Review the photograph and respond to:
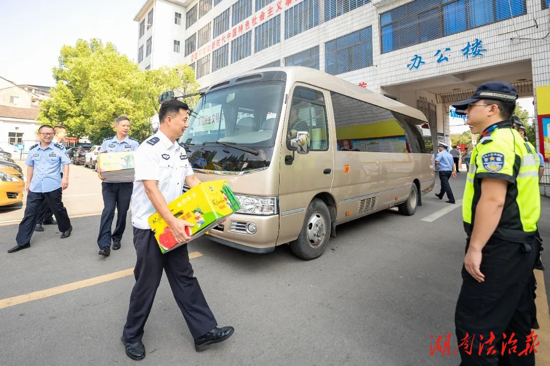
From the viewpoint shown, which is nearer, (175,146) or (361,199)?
(175,146)

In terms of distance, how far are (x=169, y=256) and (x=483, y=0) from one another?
1663cm

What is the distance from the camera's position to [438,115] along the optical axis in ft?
78.4

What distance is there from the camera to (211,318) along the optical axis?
2.25 metres

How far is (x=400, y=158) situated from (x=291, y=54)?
17524mm

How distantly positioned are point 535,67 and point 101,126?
2698cm

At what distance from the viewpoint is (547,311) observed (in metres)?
2.81

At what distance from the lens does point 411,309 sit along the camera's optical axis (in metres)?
2.86

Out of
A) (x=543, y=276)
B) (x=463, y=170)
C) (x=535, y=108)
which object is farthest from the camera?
(x=463, y=170)

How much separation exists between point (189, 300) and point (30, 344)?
4.00 ft

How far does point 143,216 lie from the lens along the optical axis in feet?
6.93

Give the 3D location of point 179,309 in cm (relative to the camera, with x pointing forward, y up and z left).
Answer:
(279, -116, 87)

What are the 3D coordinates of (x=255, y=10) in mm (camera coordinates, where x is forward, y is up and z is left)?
(24797, 13990, 1552)

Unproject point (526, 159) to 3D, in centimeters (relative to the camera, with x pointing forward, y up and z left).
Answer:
(160, 12, -132)

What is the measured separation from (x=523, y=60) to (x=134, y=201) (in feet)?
52.3

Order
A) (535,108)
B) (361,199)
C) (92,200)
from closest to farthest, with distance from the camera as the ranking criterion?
(361,199) < (92,200) < (535,108)

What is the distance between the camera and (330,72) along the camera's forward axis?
1898 cm

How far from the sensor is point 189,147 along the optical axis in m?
4.13

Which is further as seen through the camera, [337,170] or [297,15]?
[297,15]

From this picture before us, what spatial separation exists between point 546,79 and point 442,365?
14.5 meters

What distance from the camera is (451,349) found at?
2297 mm

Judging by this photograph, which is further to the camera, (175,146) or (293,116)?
(293,116)

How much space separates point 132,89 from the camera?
23.0 m
